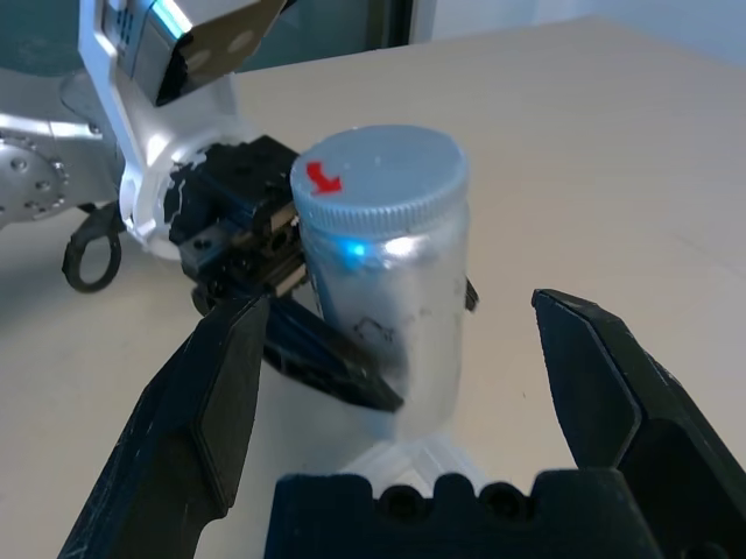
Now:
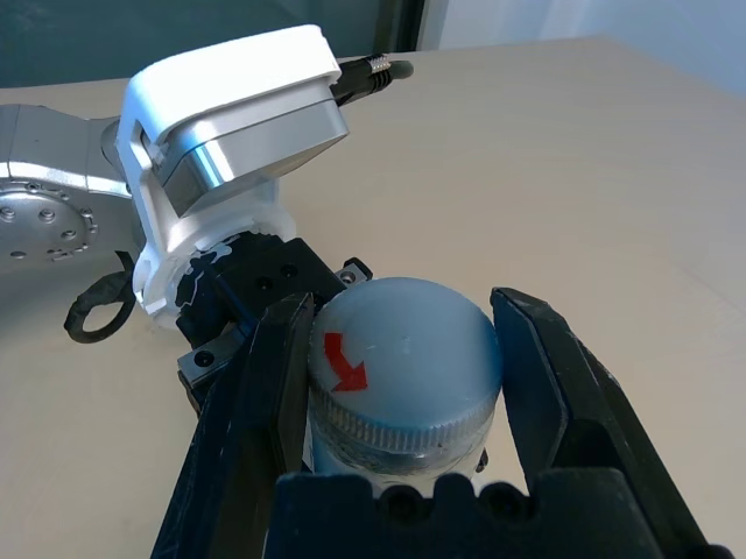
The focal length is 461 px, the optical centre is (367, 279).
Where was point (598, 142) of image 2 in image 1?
[588, 122]
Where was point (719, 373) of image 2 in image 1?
[721, 340]
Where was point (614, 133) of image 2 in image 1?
[604, 112]
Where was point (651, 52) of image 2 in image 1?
[639, 31]
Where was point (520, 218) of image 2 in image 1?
[510, 201]
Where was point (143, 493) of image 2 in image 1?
hidden
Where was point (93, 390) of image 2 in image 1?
[84, 394]
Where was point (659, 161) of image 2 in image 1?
[651, 136]
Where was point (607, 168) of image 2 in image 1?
[598, 146]
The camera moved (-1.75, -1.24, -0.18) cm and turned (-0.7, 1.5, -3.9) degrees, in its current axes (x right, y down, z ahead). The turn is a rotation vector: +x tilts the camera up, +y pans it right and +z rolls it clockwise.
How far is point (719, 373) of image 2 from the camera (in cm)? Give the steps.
Same point in image 1: (721, 340)
Lens distortion: small
Without the rotation = (721, 340) rotated by (0.7, -1.5, 3.9) degrees = (697, 356)
Shift in x = 697 - 719 = -22 px
Pixels from centre = 697 - 367 = 330 px
Depth = (focal length * move right - pixels from centre * move ahead) / shift = (461 * (-1.75) - 330 * (-0.18)) / (-22) = (-806.75 - (-59.4)) / (-22) = -747.35 / (-22) = 34.0 cm
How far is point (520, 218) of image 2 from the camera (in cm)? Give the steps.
Same point in image 1: (510, 201)
Lens distortion: small
Without the rotation = (510, 201) rotated by (0.7, -1.5, 3.9) degrees = (502, 205)
Shift in x = 502 - 520 = -18 px
Pixels from centre = 502 - 367 = 135 px
Depth = (focal length * move right - pixels from centre * move ahead) / shift = (461 * (-1.75) - 135 * (-0.18)) / (-18) = (-806.75 - (-24.3)) / (-18) = -782.45 / (-18) = 43.5 cm
